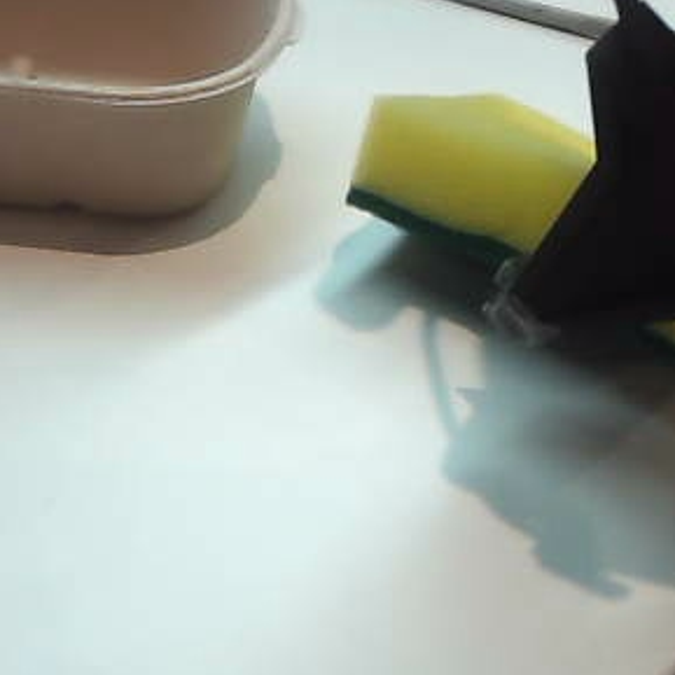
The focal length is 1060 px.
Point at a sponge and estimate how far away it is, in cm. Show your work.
Location: (472, 171)
Opposite edges: (437, 239), (499, 96)
Size in pixels = sqrt((499 - 437)^2 + (239 - 96)^2) = 156 px
Real size ≈ 4.3 cm
Depth = focal length * real size / size in pixels = 1060 * 4.3 / 156 = 29.2 cm
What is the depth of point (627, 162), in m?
0.20
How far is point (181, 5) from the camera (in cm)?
34.4
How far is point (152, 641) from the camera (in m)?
0.21
